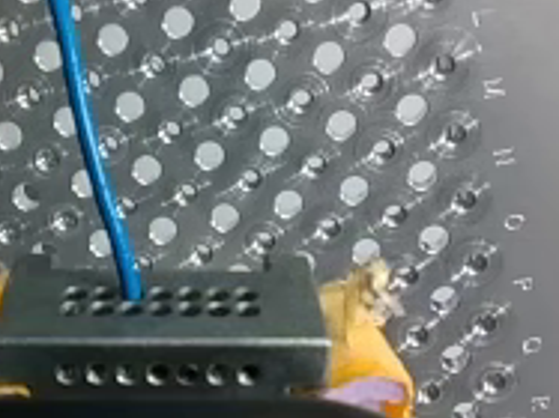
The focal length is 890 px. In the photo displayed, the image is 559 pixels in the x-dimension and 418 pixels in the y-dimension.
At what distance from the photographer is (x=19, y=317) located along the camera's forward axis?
0.117m

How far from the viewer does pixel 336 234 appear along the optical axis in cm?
27.7

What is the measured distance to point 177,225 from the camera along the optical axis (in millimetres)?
276

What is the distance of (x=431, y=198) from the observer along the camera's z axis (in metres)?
0.273

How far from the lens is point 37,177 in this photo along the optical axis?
0.892 feet

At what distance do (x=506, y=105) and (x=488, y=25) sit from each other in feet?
0.076

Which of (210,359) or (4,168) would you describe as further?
(4,168)

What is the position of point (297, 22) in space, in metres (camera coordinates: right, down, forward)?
(0.005, -0.053, 0.260)

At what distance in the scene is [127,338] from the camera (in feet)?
0.372

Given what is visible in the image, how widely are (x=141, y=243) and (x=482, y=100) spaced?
0.355 ft

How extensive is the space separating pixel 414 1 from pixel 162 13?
0.070 m

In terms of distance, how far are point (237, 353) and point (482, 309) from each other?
0.593 feet

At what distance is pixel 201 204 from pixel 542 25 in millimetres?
107

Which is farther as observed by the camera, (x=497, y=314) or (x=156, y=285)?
(x=497, y=314)

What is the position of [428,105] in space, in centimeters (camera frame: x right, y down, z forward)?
(4.2, -2.9, 26.6)

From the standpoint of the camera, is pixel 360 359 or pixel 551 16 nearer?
pixel 360 359

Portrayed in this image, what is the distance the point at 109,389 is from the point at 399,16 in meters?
0.172

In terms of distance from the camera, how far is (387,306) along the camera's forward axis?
0.274 m

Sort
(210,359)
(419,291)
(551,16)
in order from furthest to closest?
1. (419,291)
2. (551,16)
3. (210,359)

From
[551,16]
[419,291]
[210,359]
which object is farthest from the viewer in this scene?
[419,291]

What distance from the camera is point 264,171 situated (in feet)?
0.890

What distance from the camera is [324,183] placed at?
0.272m

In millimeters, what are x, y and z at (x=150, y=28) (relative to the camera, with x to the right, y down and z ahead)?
(-37, -52, 260)
